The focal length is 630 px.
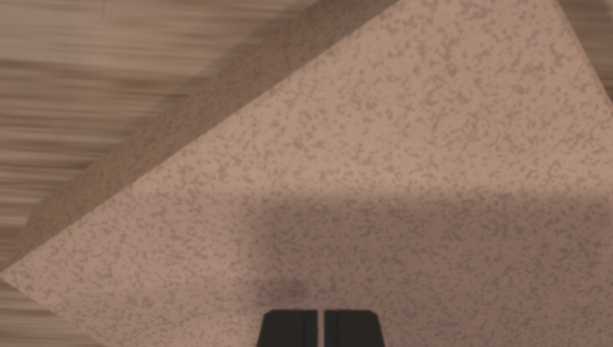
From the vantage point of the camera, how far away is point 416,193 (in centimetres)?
9.7

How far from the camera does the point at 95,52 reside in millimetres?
106

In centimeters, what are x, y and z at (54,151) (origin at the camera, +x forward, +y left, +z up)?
(11.8, 4.6, 0.4)

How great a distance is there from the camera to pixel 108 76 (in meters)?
0.11

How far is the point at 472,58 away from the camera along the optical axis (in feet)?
0.27

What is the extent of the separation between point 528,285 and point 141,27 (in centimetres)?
7.8

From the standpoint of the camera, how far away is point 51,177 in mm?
122

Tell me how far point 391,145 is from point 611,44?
0.04 m

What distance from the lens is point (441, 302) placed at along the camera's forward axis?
0.11 metres

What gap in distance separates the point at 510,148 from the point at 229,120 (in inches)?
1.61

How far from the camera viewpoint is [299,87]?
86mm

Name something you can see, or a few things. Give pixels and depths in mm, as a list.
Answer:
- box [386, 205]: 98 mm

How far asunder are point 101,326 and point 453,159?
70mm

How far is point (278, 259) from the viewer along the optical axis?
0.11m

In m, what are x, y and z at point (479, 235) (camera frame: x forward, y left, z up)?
(0.102, -0.028, -0.010)
